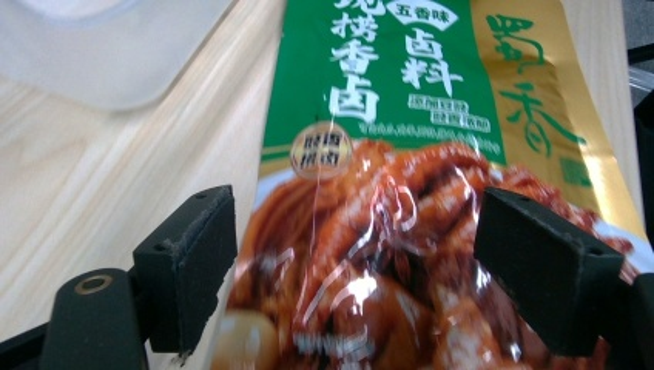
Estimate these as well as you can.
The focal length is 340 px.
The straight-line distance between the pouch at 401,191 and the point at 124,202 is 10.6 cm.
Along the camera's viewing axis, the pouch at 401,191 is 12.5 cm out.
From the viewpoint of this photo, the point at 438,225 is 12.2 cm away.
